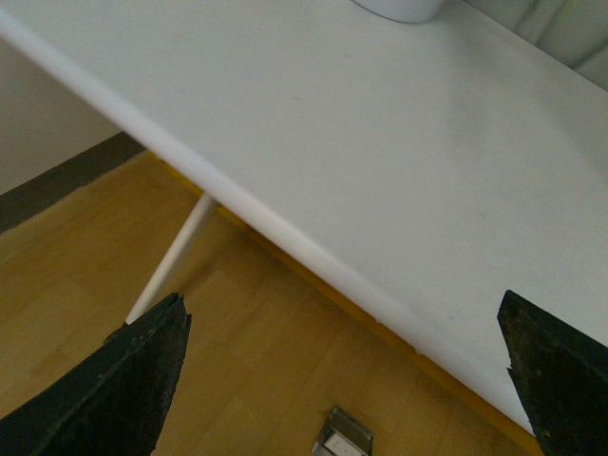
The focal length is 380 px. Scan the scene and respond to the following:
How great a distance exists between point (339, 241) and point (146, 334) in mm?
177

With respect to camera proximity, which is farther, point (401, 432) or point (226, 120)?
point (401, 432)

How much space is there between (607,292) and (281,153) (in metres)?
0.275

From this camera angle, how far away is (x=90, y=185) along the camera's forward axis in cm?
120.3

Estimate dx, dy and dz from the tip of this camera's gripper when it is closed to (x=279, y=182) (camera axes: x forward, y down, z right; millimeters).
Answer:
(159, -53, -27)

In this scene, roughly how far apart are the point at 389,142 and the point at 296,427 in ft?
3.016

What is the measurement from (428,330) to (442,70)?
1.020ft

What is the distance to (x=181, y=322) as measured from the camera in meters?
0.094

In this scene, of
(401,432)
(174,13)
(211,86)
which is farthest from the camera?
(401,432)

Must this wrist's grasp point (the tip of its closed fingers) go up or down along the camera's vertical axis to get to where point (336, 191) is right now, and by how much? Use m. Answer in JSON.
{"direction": "up", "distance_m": 0.048}

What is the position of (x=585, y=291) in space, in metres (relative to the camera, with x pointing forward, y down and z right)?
(0.287, 0.044, 0.216)

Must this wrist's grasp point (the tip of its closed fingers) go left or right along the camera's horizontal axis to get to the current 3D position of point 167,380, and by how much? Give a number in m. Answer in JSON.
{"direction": "left", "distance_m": 0.042}

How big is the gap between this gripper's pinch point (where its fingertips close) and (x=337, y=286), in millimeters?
145

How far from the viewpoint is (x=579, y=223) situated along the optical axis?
13.13 inches

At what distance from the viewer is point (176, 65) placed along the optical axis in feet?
0.977

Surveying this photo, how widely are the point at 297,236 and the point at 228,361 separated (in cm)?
92.1

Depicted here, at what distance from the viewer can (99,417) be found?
64 mm

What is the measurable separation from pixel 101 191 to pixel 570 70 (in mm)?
1228

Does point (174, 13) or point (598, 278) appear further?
point (174, 13)

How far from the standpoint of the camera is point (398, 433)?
3.506ft

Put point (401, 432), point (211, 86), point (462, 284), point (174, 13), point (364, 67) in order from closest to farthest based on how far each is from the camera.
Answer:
point (462, 284)
point (211, 86)
point (174, 13)
point (364, 67)
point (401, 432)

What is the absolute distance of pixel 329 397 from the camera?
1.081 metres

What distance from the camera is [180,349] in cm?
9.4

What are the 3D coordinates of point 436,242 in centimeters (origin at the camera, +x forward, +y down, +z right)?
(27.1, 0.7, 9.5)

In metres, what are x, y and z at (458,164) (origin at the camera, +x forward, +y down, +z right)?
(0.330, -0.060, 0.135)

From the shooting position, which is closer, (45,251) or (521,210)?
(521,210)

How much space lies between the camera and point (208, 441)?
92.7cm
